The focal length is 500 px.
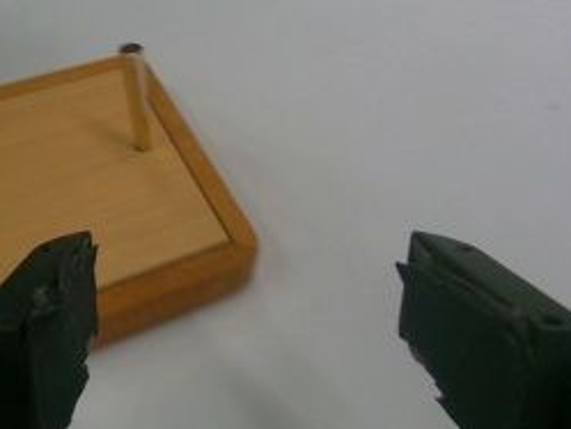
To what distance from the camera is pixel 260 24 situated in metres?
0.278

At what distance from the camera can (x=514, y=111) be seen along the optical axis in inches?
10.09

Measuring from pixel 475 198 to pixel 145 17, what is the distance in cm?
19.2

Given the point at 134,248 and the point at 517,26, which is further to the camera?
the point at 517,26

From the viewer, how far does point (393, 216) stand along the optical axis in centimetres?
20.7

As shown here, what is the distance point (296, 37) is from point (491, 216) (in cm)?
13.7

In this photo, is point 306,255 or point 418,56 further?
point 418,56

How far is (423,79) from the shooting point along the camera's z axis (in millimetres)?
265

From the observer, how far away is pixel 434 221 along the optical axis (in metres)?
0.208

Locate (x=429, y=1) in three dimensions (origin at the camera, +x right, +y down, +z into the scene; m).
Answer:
(0.082, -0.124, 0.312)

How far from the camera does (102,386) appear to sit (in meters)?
0.147

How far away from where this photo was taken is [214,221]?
164mm

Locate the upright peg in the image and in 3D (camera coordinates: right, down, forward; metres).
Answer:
(138, 95), at (-0.058, -0.047, 0.192)

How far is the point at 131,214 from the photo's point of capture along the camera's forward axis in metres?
0.161

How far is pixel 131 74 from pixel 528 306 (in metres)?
0.170

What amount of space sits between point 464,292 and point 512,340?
0.012 metres

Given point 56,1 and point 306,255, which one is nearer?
point 306,255

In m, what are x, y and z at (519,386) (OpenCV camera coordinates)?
(0.032, 0.024, 0.075)
